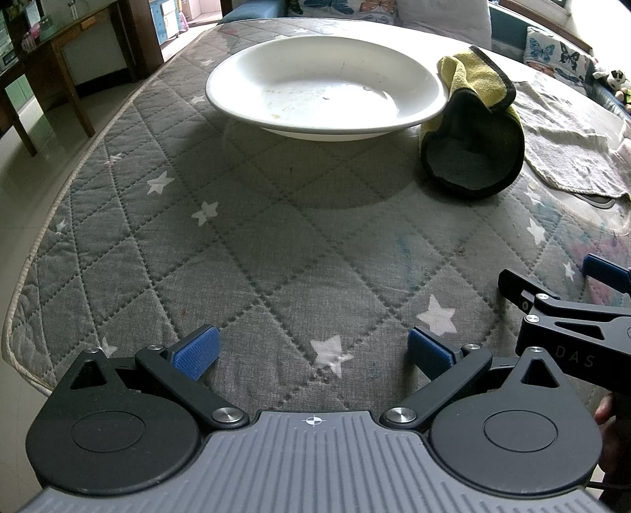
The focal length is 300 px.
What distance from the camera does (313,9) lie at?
1.142 metres

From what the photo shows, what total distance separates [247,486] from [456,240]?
0.189m

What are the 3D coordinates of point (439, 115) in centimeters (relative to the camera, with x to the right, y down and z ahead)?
(10.2, -11.8, 20.6)

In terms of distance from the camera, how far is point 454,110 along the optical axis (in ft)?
0.654

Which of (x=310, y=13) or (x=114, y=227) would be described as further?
(x=310, y=13)

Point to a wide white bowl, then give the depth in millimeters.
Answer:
(327, 85), 279 millimeters

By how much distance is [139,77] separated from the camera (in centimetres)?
164.9

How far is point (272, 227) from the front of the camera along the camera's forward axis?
7.42 inches

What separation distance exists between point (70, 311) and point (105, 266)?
44 millimetres

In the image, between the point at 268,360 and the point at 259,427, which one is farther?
the point at 268,360

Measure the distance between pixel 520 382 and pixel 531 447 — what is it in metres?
0.027

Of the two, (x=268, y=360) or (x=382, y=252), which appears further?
(x=382, y=252)

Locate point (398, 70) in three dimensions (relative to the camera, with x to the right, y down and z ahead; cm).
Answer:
(9.0, -20.2, 26.0)

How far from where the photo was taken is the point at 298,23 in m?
0.431

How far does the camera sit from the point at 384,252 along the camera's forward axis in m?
0.180

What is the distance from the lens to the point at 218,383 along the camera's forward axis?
139 mm

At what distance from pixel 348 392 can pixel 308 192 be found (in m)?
0.133

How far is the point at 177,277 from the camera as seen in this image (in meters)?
0.169

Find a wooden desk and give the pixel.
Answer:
[47,55]
